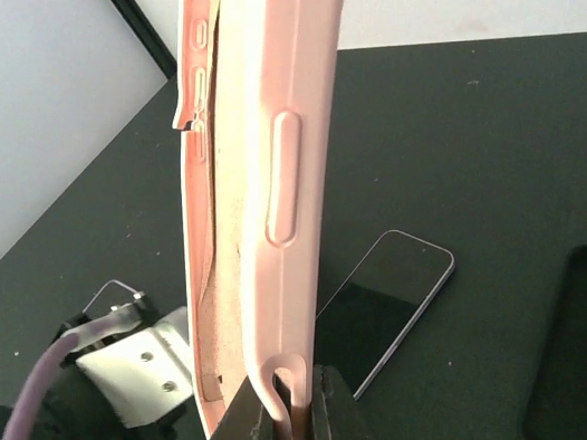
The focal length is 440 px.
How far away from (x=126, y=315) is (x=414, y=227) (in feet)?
0.864

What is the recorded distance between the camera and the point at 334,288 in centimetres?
38.7

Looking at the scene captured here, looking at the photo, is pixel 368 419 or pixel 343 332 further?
pixel 343 332

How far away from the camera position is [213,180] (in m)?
0.120

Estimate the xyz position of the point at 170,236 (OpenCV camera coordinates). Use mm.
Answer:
(-155, 21, 545)

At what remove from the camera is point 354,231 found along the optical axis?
0.420 meters

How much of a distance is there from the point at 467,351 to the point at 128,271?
0.400 meters

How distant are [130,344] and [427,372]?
0.203m

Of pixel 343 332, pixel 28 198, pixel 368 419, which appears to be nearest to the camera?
pixel 368 419

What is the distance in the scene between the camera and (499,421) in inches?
10.59

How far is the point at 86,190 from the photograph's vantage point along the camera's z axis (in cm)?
73.7

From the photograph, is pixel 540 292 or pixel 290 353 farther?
pixel 540 292

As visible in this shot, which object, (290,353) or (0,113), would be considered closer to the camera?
(290,353)

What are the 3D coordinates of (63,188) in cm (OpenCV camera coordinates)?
(-44.8, -6.2, 83.3)

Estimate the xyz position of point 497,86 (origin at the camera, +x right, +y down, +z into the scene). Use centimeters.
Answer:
(21.2, -13.9, 46.6)

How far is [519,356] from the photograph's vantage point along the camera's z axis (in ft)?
0.947

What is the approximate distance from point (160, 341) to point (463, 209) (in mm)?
280

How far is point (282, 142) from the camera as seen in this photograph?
56mm

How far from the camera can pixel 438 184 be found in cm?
41.3

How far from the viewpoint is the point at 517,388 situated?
0.277 metres

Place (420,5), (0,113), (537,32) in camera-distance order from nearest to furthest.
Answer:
(537,32) → (420,5) → (0,113)

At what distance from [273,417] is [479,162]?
397 millimetres

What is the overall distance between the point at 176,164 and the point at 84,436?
1.545ft
